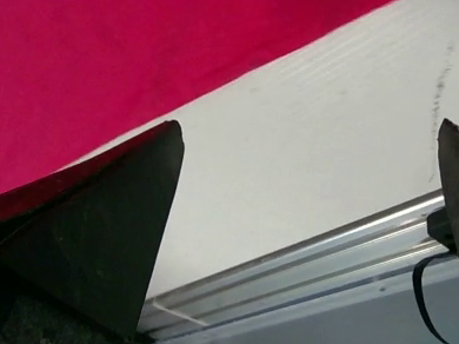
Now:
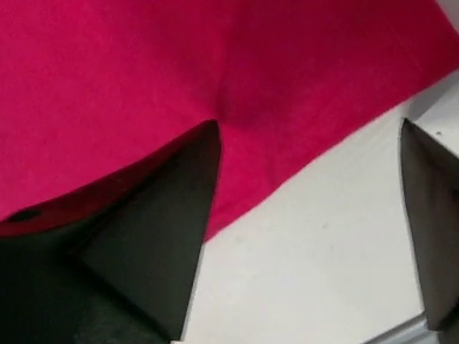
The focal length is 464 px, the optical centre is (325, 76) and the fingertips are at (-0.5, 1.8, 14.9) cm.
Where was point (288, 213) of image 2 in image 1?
[316, 69]
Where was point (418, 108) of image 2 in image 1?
out of view
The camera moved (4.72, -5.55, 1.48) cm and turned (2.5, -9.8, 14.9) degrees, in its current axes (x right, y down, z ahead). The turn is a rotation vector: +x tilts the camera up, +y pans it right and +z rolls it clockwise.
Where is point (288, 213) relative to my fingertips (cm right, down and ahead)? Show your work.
Same point in image 1: (316, 69)
Lens distortion: small
With the camera's turn undone = (316, 69) rotated by (-2.5, 9.8, -14.9) degrees = (396, 81)
Parallax in y = 81 − 213 = -132 px
Pixels from centre = 81 − 76 = 5 px
Depth = (focal length × move down − pixels from centre × move ahead) ÷ parallax = (464 × (-5.55) − 5 × 1.48) ÷ (-132) = (-2575.2 − 7.4) ÷ (-132) = -2582.6 ÷ (-132) = 19.6 cm
Right of the camera = (x − centre x) × depth ÷ focal length = (288 − 325) × 19.6 ÷ 464 = -1.6 cm
Down from the camera = (y − centre y) × depth ÷ focal length = (213 − 76) × 19.6 ÷ 464 = 5.8 cm
From the fingertips = (right, down, depth) − fingertips = (-1.6, 5.8, 19.6) − (-0.5, 1.8, 14.9) = (-1.1, 4.0, 4.7) cm
If I closed now, would that point be between the fingertips? no
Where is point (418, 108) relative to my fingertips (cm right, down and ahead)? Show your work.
Same point in image 1: out of view, so can't triangulate
Estimated depth ≈ 14.8 cm
Right of the camera = (x − centre x) × depth ÷ focal length = (418 − 325) × 14.8 ÷ 464 = 3.0 cm
Down from the camera = (y − centre y) × depth ÷ focal length = (108 − 76) × 14.8 ÷ 464 = 1.0 cm
From the fingertips = (right, down, depth) − fingertips = (3.0, 1.0, 14.8) − (-0.5, 1.8, 14.9) = (3.5, -0.8, -0.1) cm
If I closed now, would that point be between the fingertips? maybe
